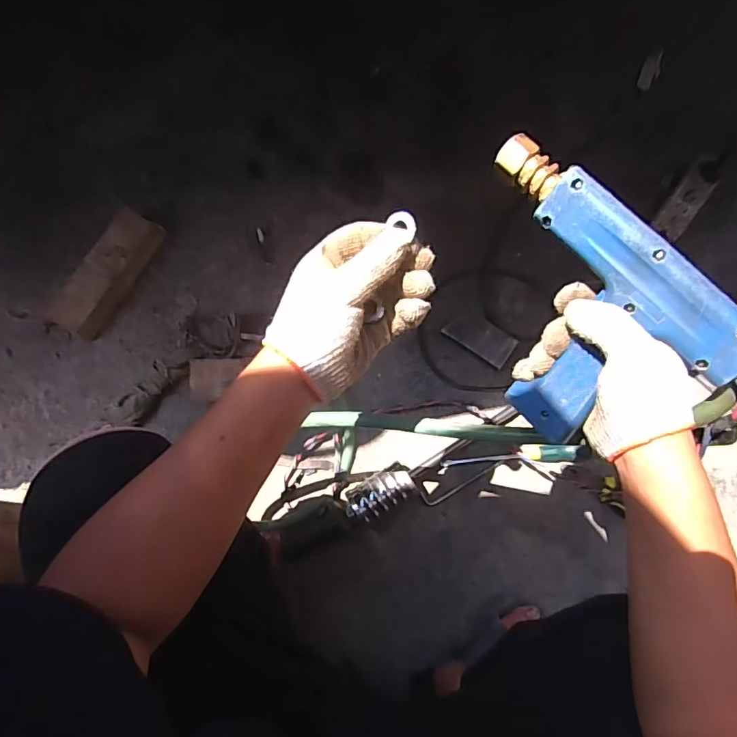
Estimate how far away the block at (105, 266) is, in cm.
79.0
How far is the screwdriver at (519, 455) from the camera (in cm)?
77.5
